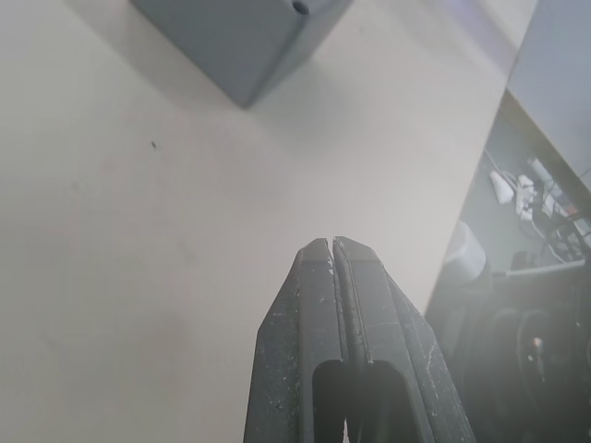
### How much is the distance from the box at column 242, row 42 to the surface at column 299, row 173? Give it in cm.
6.4 centimeters

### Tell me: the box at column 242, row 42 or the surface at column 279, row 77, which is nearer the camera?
The box at column 242, row 42

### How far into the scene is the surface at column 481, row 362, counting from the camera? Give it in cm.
30.4 centimeters

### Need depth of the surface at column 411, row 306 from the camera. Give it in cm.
6.8 centimeters

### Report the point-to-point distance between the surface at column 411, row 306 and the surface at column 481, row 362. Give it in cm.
29.1 centimeters

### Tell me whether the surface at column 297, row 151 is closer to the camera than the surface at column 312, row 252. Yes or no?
No

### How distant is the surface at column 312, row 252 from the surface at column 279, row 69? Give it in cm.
11.5 centimeters

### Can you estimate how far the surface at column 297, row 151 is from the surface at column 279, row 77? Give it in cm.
3.8 centimeters

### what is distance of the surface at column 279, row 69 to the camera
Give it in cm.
16.6 centimeters

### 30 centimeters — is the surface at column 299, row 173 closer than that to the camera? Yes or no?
Yes

